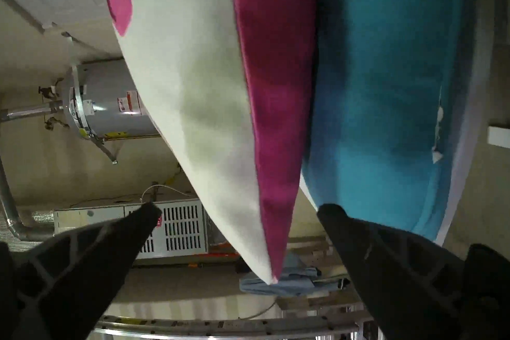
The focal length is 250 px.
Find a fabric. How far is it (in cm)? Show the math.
Location: (377, 159)
Edge pixels: (318, 59), (454, 67)
Apparent size = √((454 − 318)² + (67 − 59)²) = 136 px
Real size ≈ 7.9 cm
Distance from the camera = focal length × real size ÷ apparent size = 250 × 7.9 ÷ 136 = 14.5 cm
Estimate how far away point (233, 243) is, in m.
0.160
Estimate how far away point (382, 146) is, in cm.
14.1
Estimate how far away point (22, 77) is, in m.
2.003
